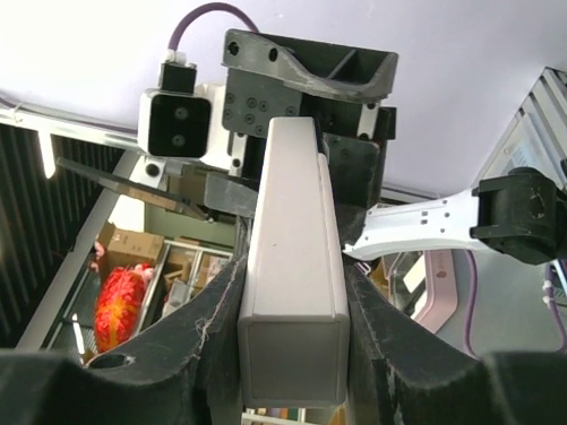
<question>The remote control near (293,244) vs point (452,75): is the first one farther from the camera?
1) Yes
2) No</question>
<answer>2</answer>
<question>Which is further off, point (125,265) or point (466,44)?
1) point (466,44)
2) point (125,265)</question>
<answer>2</answer>
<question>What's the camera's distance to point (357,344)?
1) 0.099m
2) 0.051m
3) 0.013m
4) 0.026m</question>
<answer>1</answer>
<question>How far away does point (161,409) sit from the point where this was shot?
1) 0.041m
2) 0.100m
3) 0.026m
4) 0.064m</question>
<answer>4</answer>
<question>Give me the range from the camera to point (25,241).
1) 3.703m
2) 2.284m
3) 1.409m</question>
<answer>1</answer>
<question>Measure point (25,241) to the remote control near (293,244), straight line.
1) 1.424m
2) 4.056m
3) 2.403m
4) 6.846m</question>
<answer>2</answer>
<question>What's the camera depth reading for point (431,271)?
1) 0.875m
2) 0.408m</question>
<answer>1</answer>
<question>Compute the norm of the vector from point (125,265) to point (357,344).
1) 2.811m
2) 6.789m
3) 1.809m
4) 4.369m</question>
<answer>4</answer>
